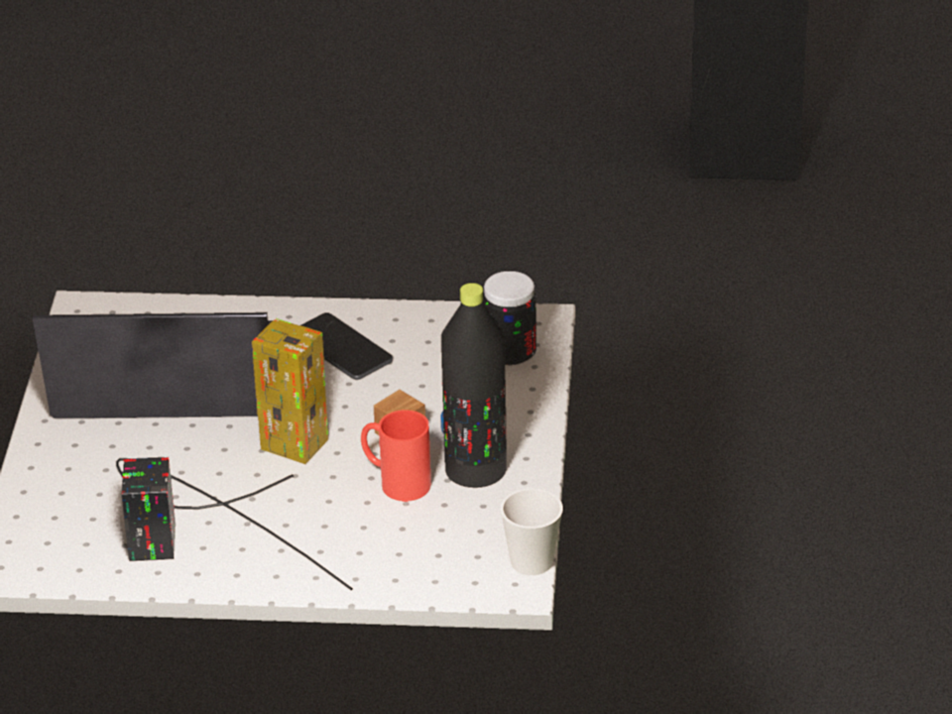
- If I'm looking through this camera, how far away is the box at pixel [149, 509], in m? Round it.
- Maybe 4.1 m.
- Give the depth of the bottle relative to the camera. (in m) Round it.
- About 4.1 m from the camera.
